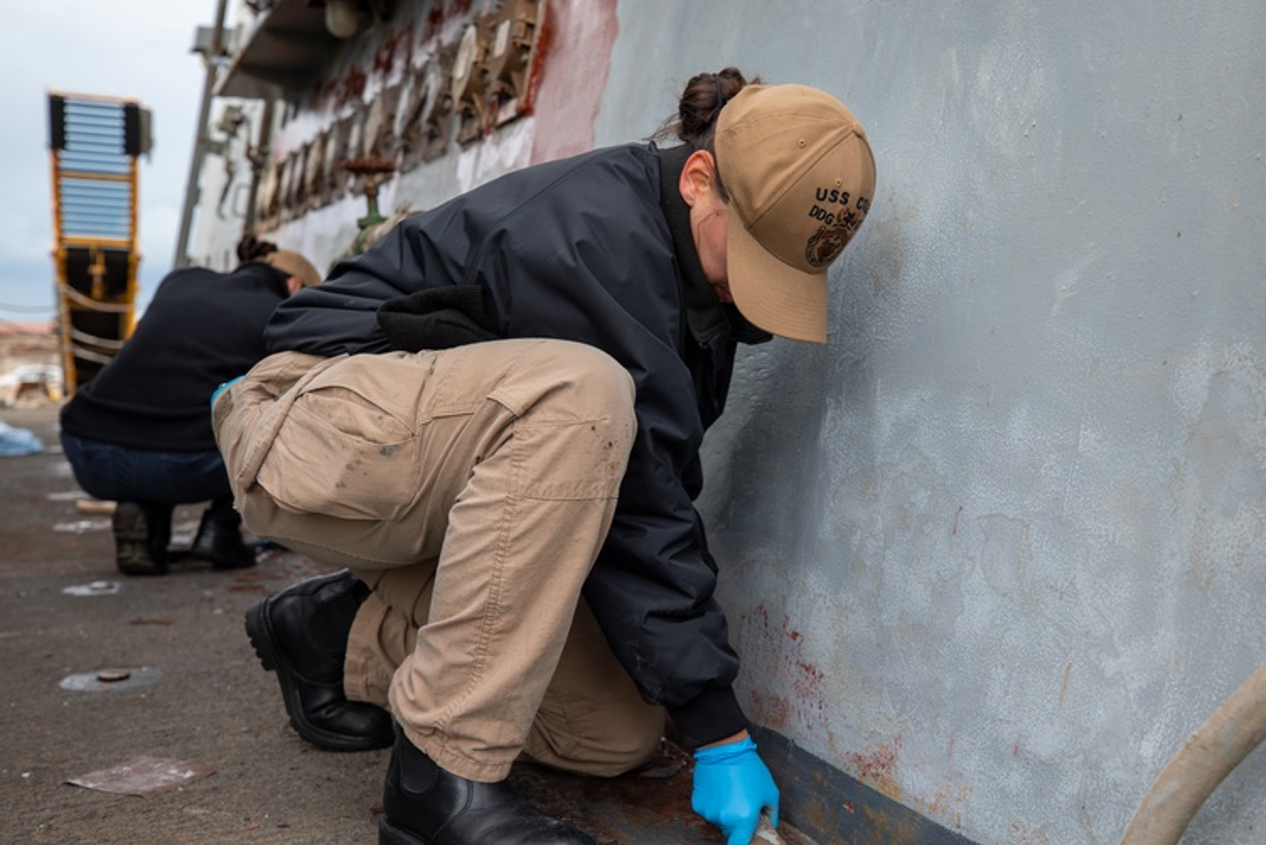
1. is the camera less than 0.91 m away from the spot at (944, 690)
True or false?
false
2. Estimate depth: the tan ball cap at (789, 199).
1.73 m
3. Which of the spot at (976, 523) or the spot at (788, 717) is the shorter distance from the camera?
the spot at (976, 523)
4. Camera-to-blue nitrile glove at (734, 791) range?
1.81 m
5. Distance, the blue nitrile glove at (734, 791) to the tan ball cap at (789, 199)?
0.61 m
